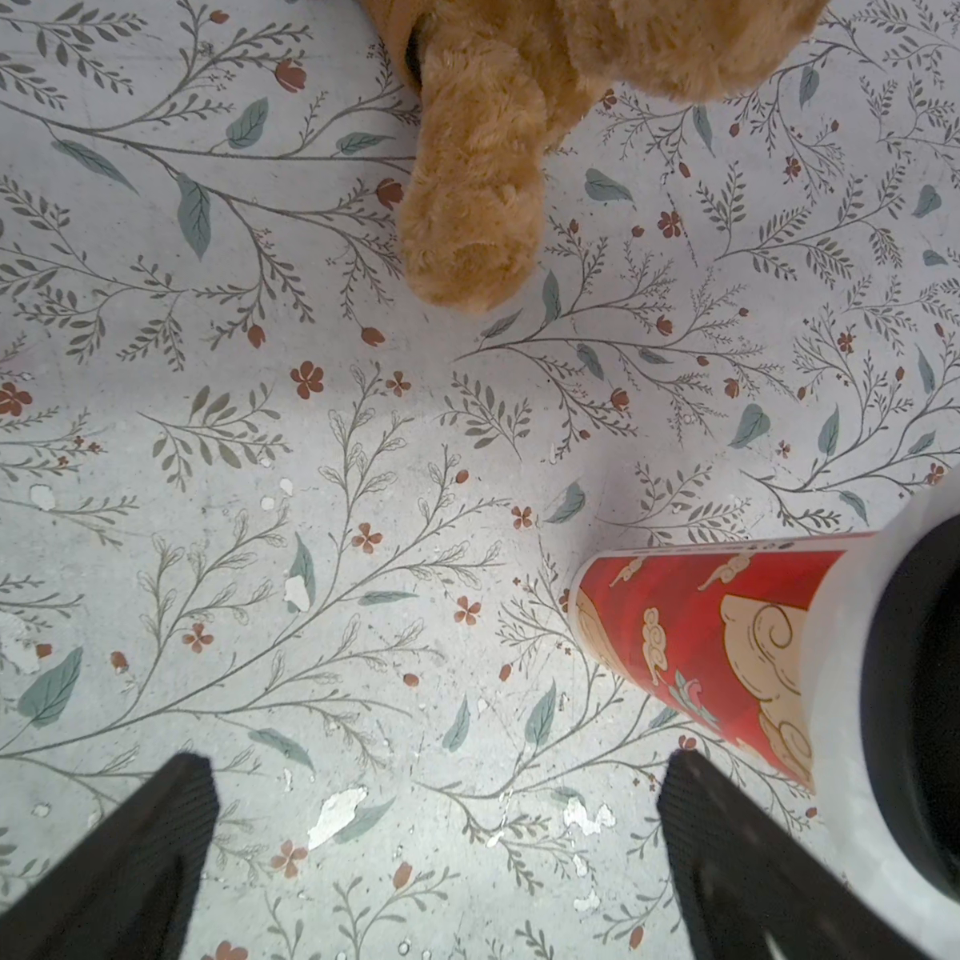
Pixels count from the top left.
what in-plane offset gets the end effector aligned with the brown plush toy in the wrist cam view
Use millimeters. 29 to the right, then 133 up
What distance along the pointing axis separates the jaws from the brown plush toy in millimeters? 224
